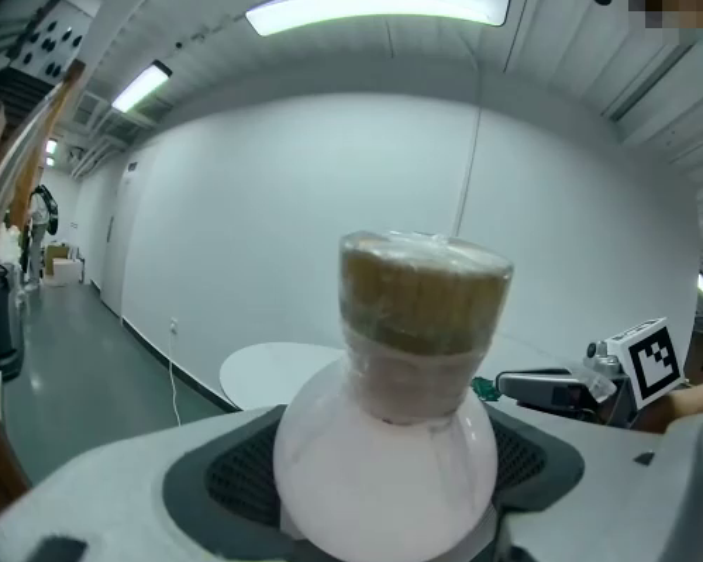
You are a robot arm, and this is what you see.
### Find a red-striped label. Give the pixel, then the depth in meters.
I don't see any red-striped label in this image.

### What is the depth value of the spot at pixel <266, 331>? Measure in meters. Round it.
Somewhere near 1.16 metres.

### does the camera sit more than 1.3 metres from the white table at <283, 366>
No

